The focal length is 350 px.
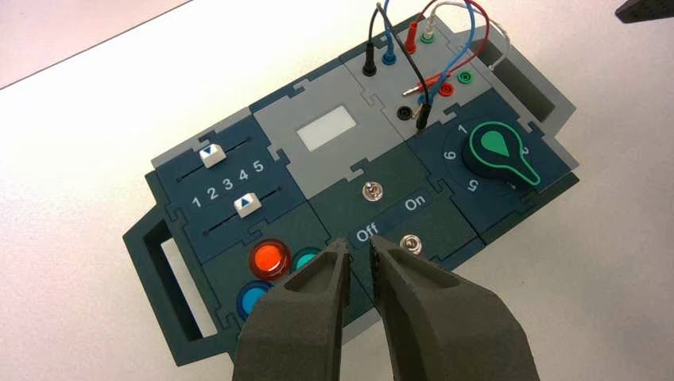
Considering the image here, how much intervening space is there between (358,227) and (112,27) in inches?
18.17

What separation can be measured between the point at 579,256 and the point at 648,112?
20.2 centimetres

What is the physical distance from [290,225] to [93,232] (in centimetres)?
25.4

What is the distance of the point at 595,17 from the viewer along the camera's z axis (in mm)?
441

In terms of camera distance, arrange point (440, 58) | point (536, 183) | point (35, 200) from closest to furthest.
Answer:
point (536, 183) → point (440, 58) → point (35, 200)

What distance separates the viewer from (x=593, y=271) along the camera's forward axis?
0.345 metres

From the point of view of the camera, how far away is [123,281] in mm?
361

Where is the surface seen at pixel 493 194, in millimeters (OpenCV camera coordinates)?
(129, 3, 282)

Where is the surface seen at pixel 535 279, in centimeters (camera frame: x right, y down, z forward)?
(20.1, 9.0, 34.5)

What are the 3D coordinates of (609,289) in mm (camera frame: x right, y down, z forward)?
(272, 98, 339)

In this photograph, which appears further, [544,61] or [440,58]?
[544,61]

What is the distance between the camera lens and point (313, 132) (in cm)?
30.7

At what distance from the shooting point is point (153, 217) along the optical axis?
0.292 m

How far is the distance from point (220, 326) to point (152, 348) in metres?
0.134

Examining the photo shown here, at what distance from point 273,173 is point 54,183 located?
29.9 centimetres

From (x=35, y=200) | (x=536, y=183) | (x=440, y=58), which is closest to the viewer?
(x=536, y=183)

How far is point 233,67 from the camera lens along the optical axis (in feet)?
1.448

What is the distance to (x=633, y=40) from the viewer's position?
16.85 inches

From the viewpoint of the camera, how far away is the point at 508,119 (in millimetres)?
302

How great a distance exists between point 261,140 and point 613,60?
1.445 feet

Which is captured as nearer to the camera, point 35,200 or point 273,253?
point 273,253

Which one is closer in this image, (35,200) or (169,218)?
(169,218)

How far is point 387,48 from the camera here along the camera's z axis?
32.6 cm
